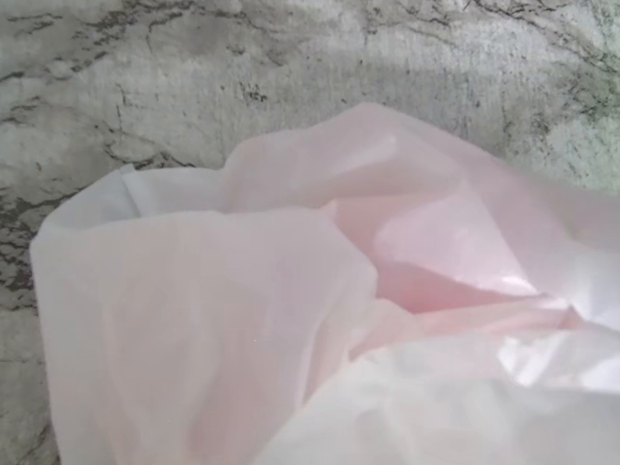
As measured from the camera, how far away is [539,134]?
0.821ft

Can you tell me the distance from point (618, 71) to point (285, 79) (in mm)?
192

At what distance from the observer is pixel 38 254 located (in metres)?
0.135

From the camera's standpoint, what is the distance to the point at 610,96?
28.2 cm

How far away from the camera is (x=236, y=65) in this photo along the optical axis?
0.585ft

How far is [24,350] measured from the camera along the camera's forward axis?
0.429 ft

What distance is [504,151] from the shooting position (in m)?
0.237

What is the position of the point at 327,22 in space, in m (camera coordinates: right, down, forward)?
(0.005, -0.073, 0.201)

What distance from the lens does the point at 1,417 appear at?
0.412ft

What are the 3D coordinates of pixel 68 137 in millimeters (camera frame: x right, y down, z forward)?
(-71, -26, 146)

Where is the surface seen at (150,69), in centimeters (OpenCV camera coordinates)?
(-5.1, -4.8, 16.2)

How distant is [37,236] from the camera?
13.6 centimetres

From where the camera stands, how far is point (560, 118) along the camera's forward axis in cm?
26.0
